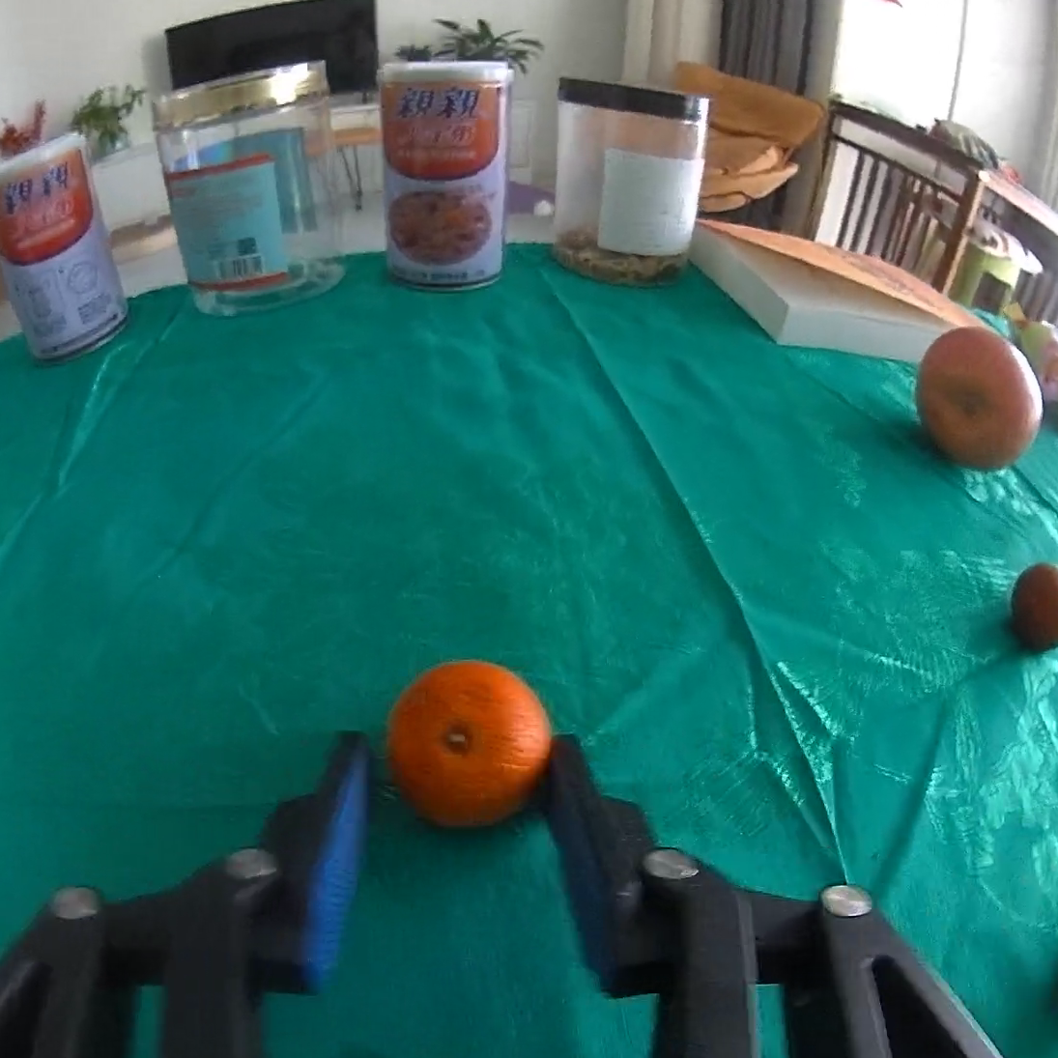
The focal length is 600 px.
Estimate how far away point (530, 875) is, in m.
0.114
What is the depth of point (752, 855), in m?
0.113
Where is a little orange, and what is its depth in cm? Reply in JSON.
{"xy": [470, 735], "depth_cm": 10.9}
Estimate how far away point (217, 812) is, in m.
0.121
